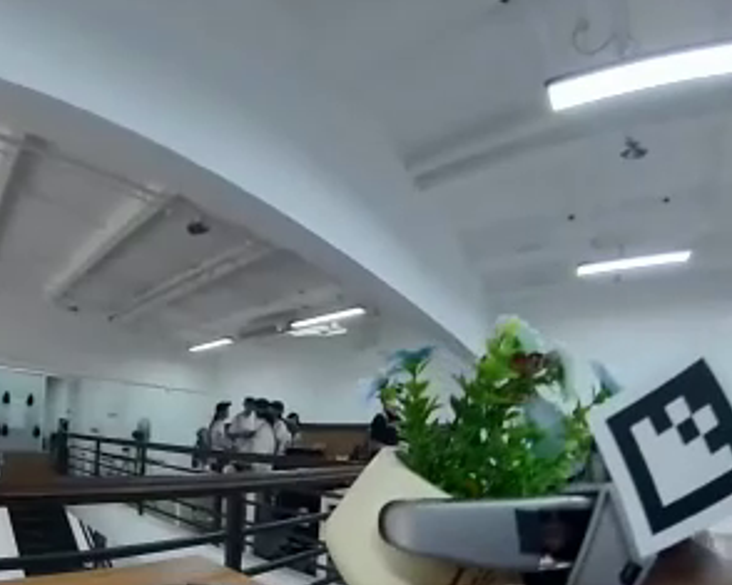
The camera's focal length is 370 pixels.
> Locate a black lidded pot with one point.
Not in frame
